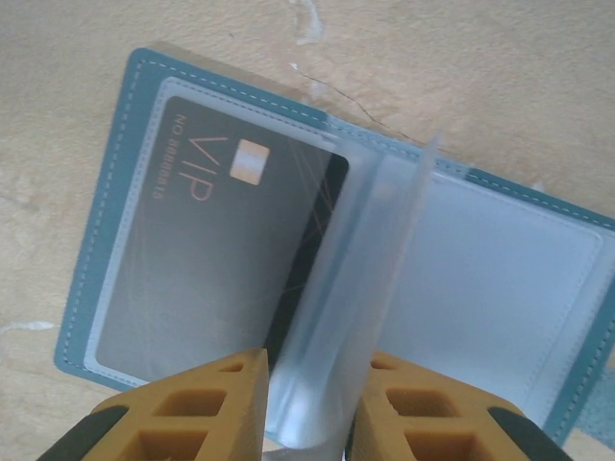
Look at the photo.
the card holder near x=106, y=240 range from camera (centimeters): 11.9
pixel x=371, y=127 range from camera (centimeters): 11.1
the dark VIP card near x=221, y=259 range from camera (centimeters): 11.6
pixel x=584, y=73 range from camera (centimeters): 10.5
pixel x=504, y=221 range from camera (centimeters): 11.1
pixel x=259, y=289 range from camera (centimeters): 11.7
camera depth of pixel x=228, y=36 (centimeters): 11.0
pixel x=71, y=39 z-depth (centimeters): 11.4
